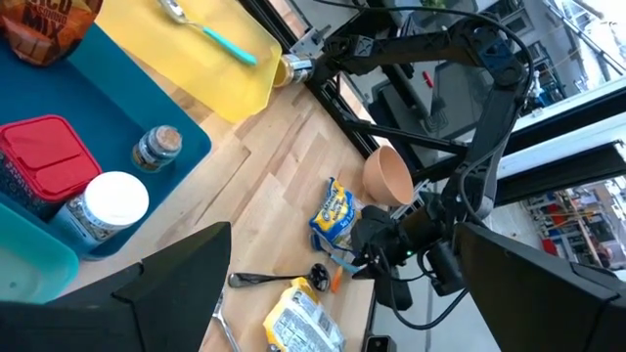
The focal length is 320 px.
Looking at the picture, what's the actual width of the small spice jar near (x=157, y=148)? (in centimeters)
~3.9 centimeters
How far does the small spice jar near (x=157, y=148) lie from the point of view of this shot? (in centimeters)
~34.6 centimeters
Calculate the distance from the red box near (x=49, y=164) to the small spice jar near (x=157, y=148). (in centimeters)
~11.1 centimeters
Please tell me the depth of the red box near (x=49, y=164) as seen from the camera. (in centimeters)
~24.3 centimeters
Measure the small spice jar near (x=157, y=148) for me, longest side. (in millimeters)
~60 millimeters
